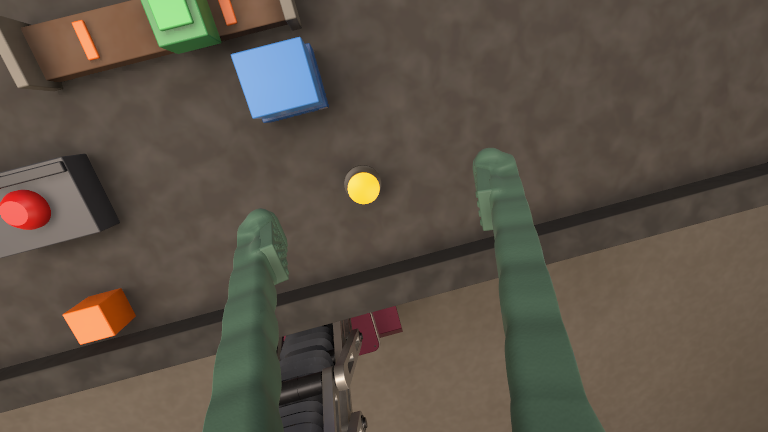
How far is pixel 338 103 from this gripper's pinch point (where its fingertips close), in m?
0.433

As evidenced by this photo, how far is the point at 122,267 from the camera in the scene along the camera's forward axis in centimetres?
60.4

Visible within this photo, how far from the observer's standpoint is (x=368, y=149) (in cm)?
58.8

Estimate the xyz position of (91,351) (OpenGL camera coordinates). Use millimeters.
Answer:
(-514, -238, -608)

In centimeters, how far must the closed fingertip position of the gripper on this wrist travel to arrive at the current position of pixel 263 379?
10.5

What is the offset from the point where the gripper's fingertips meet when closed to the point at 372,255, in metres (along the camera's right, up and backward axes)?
(-0.017, -0.081, -0.467)

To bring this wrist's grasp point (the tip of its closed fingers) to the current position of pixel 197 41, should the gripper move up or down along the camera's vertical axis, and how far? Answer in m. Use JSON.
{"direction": "up", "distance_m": 0.227}

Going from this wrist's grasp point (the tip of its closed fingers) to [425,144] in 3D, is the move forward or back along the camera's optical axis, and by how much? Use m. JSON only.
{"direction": "forward", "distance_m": 0.421}

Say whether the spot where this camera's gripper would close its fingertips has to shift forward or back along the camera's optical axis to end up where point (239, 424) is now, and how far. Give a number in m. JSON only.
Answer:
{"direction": "back", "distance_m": 0.105}

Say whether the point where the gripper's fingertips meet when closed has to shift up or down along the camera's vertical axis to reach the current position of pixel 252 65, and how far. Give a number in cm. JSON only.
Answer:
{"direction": "up", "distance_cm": 18.1}

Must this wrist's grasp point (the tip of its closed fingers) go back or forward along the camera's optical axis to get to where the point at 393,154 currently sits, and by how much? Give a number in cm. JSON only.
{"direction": "forward", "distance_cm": 42.1}

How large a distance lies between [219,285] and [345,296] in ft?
0.767

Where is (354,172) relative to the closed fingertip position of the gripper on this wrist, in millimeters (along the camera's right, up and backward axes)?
(-46, 66, -415)

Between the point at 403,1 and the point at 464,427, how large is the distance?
203.4 cm

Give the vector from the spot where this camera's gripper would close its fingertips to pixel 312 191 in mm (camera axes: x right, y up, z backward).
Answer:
(-120, 35, -425)

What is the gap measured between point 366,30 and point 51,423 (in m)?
2.279

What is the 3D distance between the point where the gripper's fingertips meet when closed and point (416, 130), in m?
0.439

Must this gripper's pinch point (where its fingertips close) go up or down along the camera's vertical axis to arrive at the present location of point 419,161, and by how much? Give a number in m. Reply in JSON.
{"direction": "up", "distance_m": 0.087}

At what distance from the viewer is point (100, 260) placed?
59.7cm

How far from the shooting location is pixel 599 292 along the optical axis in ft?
5.638
